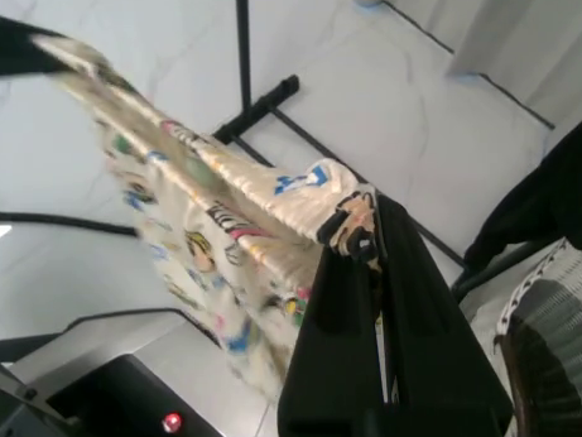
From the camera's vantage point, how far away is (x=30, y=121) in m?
1.08

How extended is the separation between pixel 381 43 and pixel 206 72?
56.0 cm

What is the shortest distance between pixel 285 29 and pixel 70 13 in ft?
2.03

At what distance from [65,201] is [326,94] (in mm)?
730

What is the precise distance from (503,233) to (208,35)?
40.73 inches

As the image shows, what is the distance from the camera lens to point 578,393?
28.51 inches

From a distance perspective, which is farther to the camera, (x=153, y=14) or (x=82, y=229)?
(x=153, y=14)

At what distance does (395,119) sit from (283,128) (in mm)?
331

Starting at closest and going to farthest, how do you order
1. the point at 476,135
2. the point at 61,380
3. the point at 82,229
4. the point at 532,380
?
the point at 61,380, the point at 532,380, the point at 82,229, the point at 476,135

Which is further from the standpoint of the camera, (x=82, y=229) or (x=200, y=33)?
(x=200, y=33)

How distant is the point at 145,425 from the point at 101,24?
3.628ft

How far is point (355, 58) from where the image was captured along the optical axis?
1.26 metres

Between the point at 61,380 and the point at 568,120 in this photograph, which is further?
the point at 568,120

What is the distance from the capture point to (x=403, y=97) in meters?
1.21

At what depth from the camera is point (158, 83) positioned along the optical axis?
1165mm

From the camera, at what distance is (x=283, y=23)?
1296 mm

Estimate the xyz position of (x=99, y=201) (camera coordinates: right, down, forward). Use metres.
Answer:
(-0.446, -0.040, 1.008)

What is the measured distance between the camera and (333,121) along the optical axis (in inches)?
45.56

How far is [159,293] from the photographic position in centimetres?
93.1

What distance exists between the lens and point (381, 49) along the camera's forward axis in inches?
50.51

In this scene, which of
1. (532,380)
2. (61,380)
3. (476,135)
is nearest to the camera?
(61,380)

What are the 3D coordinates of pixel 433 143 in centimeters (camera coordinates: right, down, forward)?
(41.3, -21.8, 115.3)

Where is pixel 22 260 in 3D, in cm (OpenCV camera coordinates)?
(-57.2, 9.0, 93.5)
